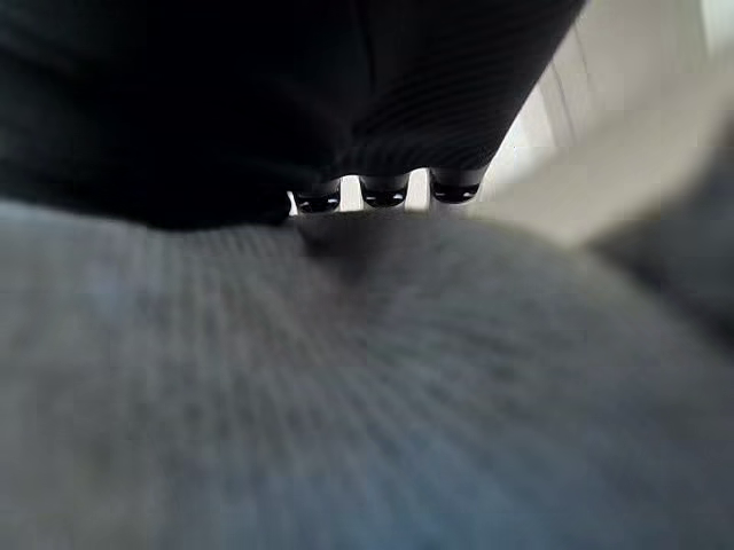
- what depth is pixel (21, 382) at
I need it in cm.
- 4.1 cm.
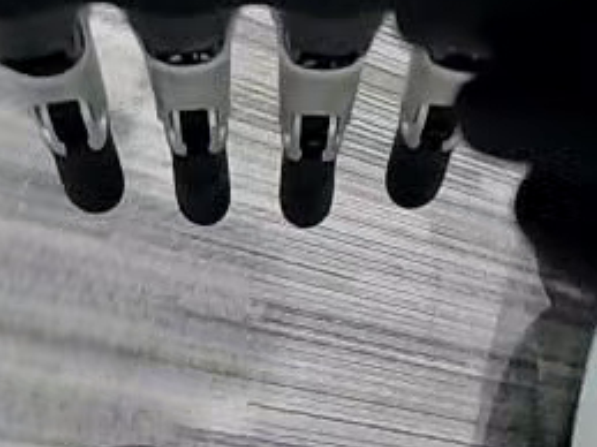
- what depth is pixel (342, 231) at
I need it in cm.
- 71.0 cm.
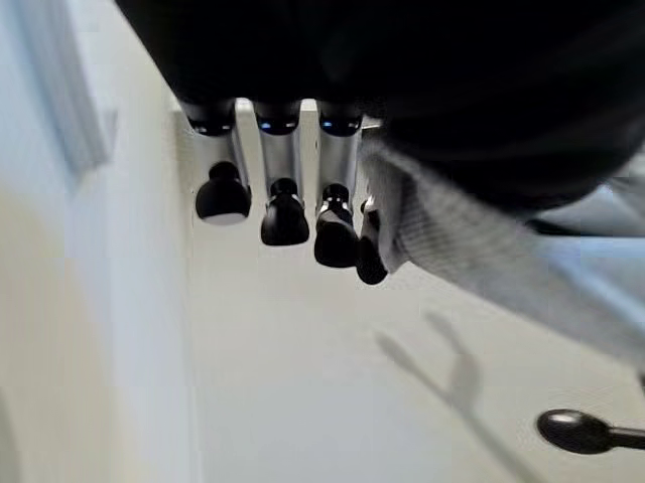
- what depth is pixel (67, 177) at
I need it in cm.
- 13.9 cm.
